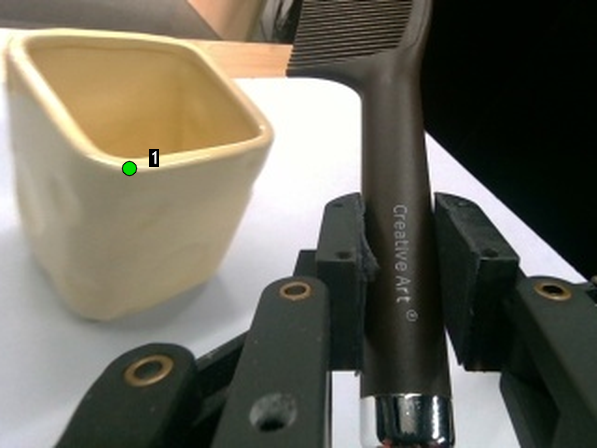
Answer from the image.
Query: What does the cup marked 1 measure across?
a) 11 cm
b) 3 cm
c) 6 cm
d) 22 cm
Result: a
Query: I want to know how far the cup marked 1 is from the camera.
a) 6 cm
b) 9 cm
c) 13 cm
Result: c
